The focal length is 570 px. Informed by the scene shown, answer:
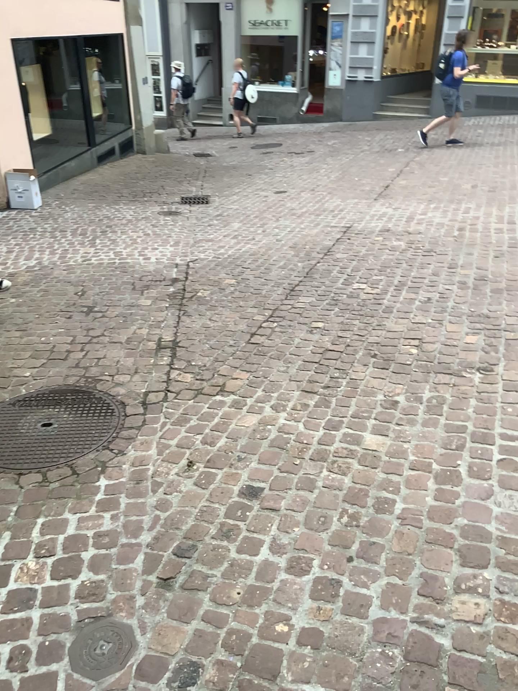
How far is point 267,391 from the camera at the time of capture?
2.99 m

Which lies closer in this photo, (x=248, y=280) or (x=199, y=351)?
(x=199, y=351)

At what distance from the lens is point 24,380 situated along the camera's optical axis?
322 cm

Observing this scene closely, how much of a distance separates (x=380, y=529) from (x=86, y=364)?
6.73 ft

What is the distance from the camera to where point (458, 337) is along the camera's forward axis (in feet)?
10.9

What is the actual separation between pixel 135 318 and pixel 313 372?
149cm

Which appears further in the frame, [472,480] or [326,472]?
[326,472]

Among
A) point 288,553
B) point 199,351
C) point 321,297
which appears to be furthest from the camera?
point 321,297

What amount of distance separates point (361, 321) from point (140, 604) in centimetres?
233

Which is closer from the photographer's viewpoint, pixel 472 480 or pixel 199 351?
pixel 472 480

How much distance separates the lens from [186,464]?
2.49 metres

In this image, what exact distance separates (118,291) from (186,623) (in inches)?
122

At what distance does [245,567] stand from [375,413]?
3.43ft

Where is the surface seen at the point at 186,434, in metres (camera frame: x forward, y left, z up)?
(2.70, 0.34, -0.46)

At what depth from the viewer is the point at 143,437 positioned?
2705 millimetres

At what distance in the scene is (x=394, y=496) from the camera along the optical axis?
217cm

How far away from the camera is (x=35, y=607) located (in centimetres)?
184

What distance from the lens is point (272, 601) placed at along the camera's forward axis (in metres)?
1.80

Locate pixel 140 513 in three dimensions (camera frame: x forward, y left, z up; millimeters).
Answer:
(2229, 457, -680)

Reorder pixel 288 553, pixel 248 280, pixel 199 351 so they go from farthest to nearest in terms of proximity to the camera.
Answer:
pixel 248 280
pixel 199 351
pixel 288 553

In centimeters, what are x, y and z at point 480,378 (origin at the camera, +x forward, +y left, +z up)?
(289, -112, -20)

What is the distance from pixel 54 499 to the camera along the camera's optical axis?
231cm

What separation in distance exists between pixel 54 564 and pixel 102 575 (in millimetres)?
186
